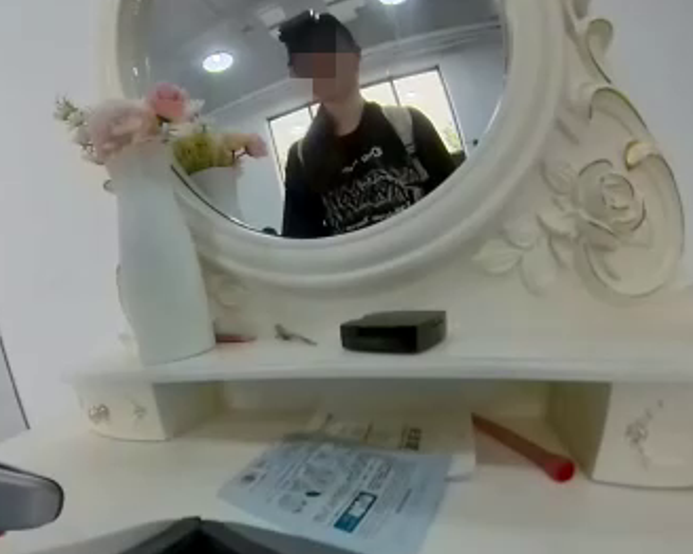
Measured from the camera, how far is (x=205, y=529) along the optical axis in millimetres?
69

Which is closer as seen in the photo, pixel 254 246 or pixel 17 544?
pixel 17 544

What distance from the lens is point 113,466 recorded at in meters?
0.214

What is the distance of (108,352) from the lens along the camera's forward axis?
0.428 metres

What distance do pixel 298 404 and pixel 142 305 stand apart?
20.4 cm

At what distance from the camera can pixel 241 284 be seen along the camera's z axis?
0.347 m

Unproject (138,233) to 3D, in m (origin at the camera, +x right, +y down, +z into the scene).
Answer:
(-0.204, -0.056, 0.286)

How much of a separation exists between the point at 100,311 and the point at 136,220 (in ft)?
0.876

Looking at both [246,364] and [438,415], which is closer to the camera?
[246,364]

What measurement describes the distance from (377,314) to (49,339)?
695 millimetres

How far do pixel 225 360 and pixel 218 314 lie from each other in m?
0.095

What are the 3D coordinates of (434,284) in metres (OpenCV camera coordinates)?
(0.080, 0.005, 0.313)

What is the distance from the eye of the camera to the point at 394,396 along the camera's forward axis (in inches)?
12.11

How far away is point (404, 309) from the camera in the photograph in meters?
0.316

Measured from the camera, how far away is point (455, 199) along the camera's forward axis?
30.0cm

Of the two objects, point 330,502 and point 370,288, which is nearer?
point 330,502

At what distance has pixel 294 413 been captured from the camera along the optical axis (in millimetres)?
328

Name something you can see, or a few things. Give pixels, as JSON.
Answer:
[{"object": "red pen", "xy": [525, 449]}]
